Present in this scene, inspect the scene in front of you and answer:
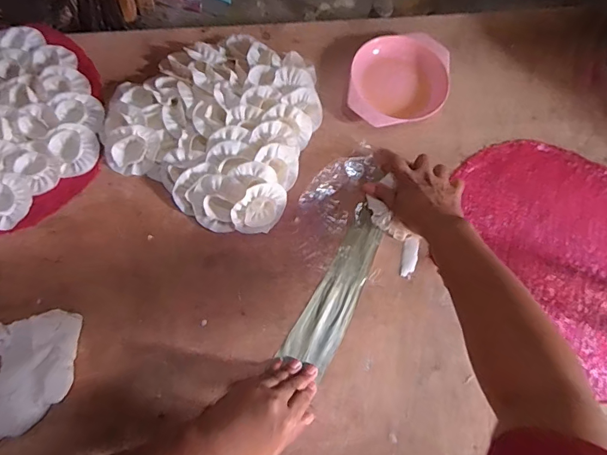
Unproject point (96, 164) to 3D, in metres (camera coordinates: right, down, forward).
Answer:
(-0.284, -0.086, 0.569)

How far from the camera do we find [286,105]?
1.974 ft

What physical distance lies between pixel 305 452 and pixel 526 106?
59.0 cm

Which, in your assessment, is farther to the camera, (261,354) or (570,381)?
(261,354)

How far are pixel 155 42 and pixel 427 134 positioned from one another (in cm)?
44.6

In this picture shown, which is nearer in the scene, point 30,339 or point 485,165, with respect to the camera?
point 30,339

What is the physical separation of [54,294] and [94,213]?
0.11 m

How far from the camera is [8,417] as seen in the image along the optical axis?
43.7 centimetres

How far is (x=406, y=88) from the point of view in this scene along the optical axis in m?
0.67

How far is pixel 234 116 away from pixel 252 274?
0.713 feet

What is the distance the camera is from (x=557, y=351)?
366 millimetres

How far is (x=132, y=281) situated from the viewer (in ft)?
1.74

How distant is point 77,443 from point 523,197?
2.110 feet

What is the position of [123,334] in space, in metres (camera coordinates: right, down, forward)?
(-0.212, 0.124, 0.509)

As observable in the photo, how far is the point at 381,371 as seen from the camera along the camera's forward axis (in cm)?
54.9

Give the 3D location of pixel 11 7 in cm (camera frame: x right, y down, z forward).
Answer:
(-43.8, -32.9, 58.8)

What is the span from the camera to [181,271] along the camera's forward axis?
21.44 inches

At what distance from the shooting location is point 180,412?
501mm

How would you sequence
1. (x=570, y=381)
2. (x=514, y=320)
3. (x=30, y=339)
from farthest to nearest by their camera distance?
(x=30, y=339) → (x=514, y=320) → (x=570, y=381)

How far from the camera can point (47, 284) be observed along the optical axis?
1.680ft

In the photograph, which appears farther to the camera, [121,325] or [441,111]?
[441,111]

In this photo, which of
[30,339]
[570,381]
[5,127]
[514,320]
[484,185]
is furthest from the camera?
[484,185]

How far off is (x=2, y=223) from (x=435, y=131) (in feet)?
2.02
